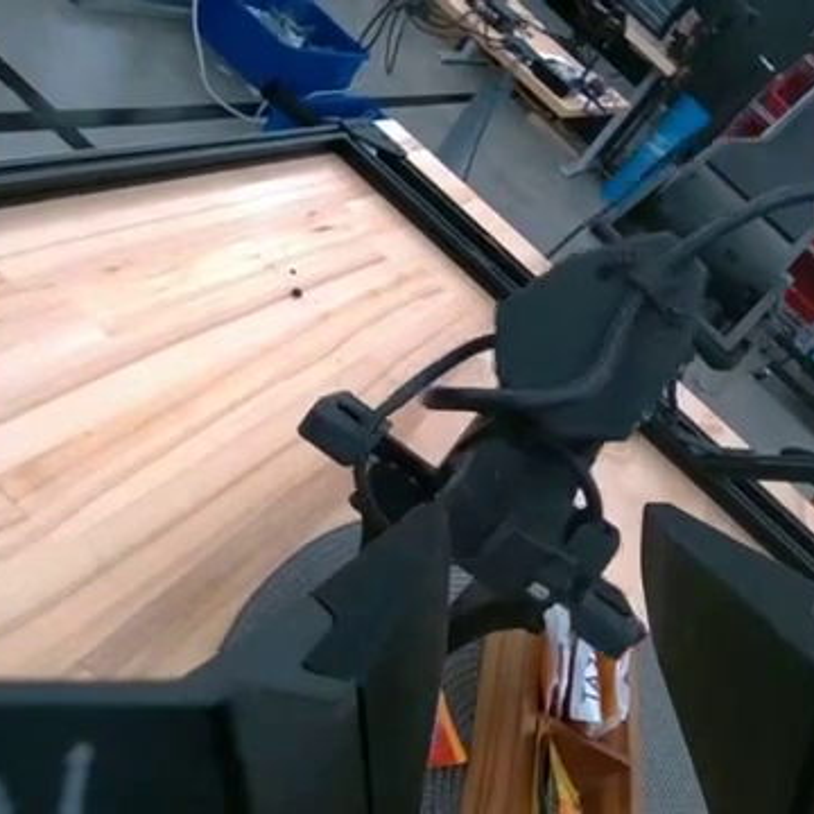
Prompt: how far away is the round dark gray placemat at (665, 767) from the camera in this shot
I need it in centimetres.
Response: approximately 46.6 cm

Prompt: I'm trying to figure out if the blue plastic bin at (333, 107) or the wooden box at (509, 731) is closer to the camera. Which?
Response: the wooden box

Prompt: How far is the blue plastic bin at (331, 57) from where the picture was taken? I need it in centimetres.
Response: approximately 267.2 cm

